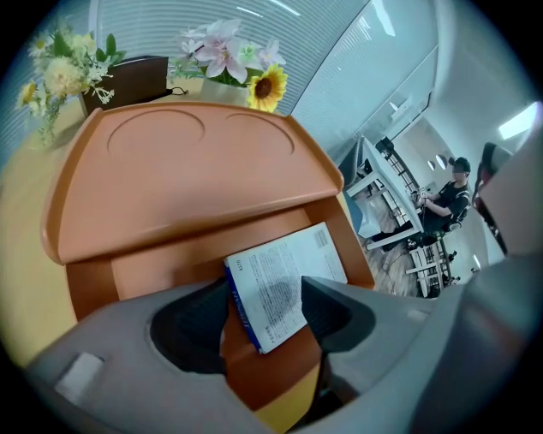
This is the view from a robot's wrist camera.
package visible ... yes
